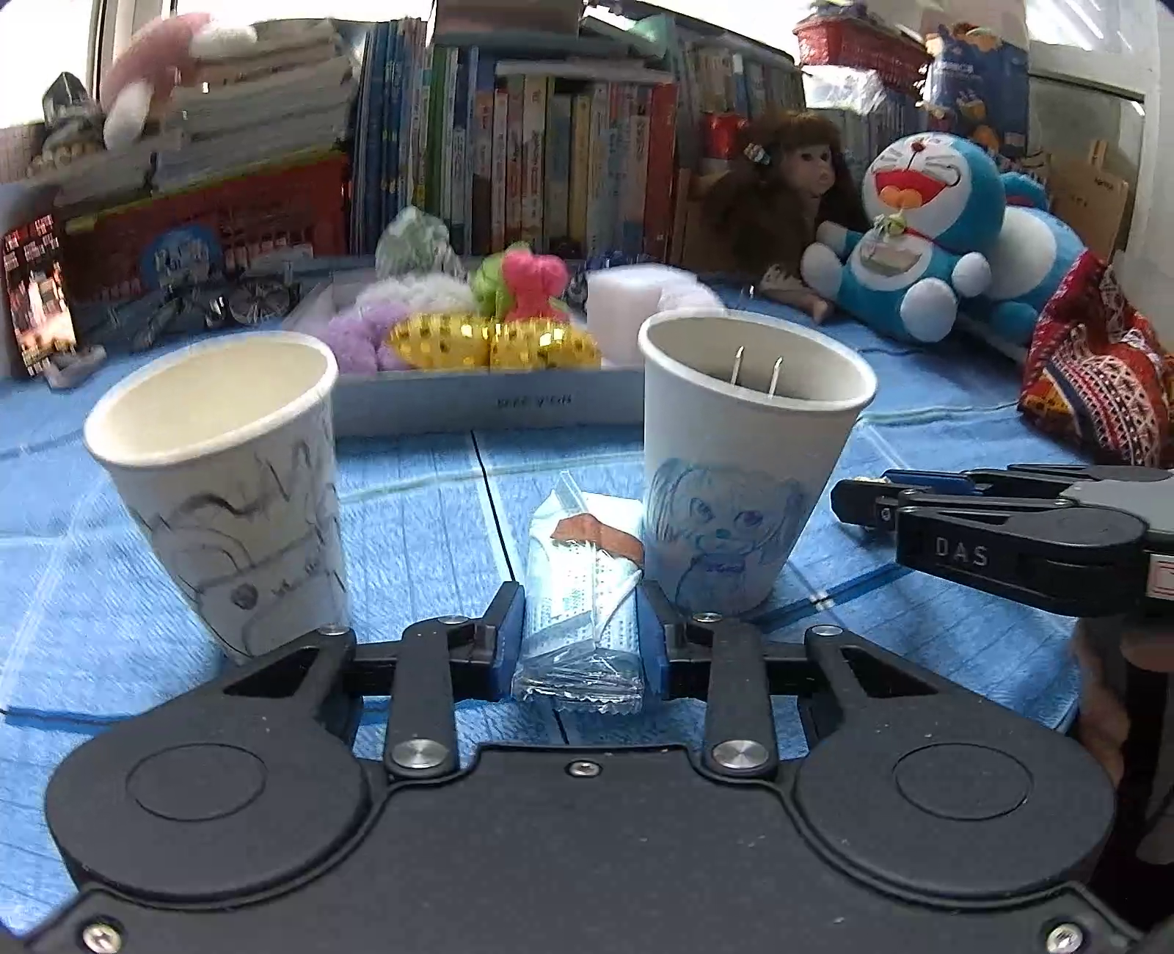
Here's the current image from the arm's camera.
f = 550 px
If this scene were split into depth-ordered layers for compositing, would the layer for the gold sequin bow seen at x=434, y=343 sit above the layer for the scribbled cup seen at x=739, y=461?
no
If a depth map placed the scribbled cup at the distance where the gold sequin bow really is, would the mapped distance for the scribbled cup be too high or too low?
too high
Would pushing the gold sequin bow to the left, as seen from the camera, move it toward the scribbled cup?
no
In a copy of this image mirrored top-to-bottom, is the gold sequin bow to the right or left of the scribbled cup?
left
